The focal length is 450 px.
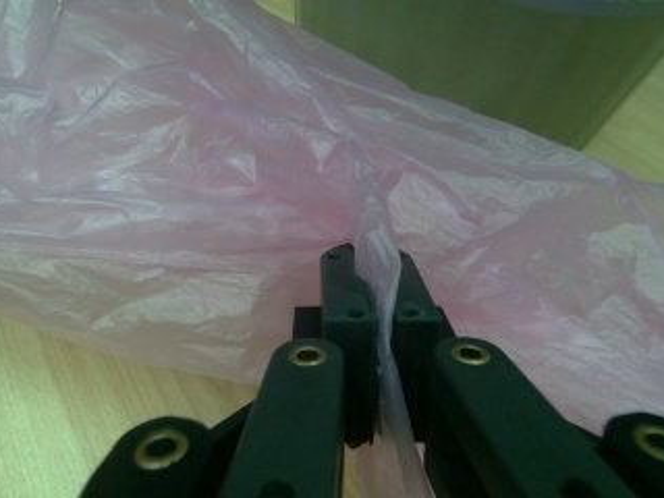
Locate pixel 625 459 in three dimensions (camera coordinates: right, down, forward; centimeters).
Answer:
(3.5, 2.5, 5.4)

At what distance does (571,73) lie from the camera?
0.523ft

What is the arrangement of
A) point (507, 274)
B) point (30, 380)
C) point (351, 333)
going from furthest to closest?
point (507, 274) > point (30, 380) > point (351, 333)

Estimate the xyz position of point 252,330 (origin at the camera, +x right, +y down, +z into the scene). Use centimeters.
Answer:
(-2.2, 2.3, 12.6)

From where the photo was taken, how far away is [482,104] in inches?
6.99

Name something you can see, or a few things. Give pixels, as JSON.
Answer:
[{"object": "bag", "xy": [146, 187]}]

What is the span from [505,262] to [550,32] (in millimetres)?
78

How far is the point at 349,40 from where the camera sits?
0.607ft

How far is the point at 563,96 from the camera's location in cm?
16.9

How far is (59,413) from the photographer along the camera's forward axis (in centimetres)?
12.1

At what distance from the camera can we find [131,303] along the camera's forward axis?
0.12 m

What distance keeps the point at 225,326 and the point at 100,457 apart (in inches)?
1.79

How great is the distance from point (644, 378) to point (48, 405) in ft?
0.57

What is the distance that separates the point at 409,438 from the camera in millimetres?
76

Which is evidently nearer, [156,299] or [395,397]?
[395,397]

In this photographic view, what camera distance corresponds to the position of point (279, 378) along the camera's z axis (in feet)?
0.22

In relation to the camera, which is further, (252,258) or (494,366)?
(252,258)

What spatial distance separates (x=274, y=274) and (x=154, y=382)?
0.147 feet
